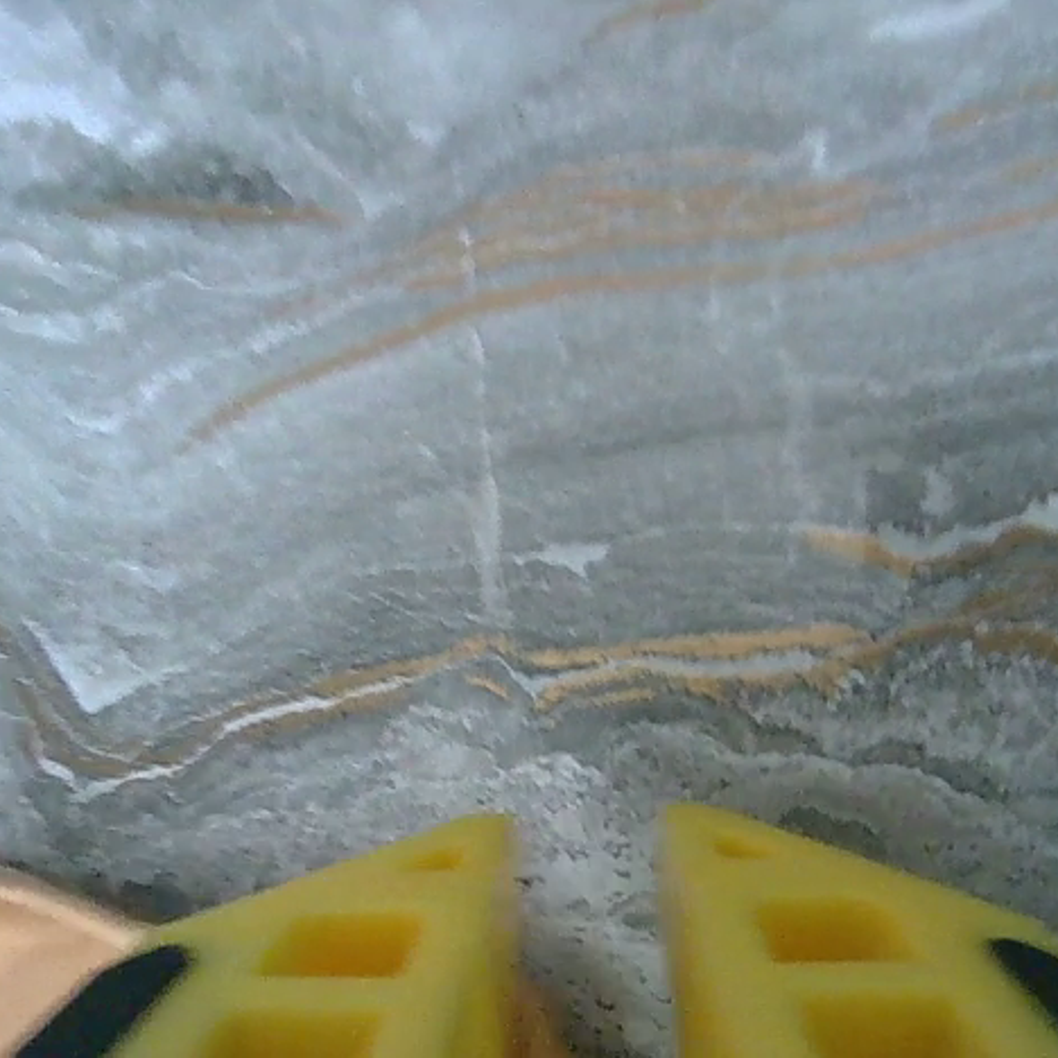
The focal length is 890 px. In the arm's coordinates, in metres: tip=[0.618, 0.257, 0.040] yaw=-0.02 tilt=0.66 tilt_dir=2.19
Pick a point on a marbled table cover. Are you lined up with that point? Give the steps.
Marbled table cover: at (577, 426)
Spot straight below the gripper: (631, 822)
Offset right in the picture ≈ -0.005 m
Offset up in the picture ≈ 0.047 m
Picture right, in the arm's axes = (cos(yaw), sin(yaw)) = (cos(-0.02), sin(-0.02)) = (1.000, -0.020)
Picture up, in the arm's axes = (-sin(yaw), cos(yaw)) = (0.020, 1.000)
Move = offset right × picture right + offset up × picture up = -0.005 × (1.000, -0.020) + 0.047 × (0.020, 1.000) = (-0.004, 0.047) m
New position = tip + move = (0.618, 0.257) + (-0.004, 0.047) = (0.614, 0.304) m
Length of the move = √((-0.004)² + 0.047²) = 0.047 m
Lined up (within 0.02 m)? 0.047 ≥ 0.02, so no
